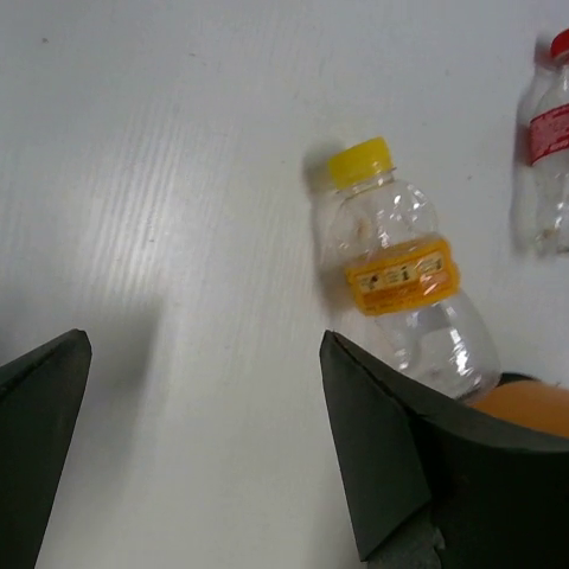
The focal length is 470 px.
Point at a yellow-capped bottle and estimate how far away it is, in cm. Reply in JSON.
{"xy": [395, 279], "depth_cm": 22.9}
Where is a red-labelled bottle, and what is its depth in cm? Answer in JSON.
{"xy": [566, 132], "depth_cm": 30.6}
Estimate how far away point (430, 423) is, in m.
0.078
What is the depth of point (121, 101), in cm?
21.7
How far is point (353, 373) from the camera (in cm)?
11.5
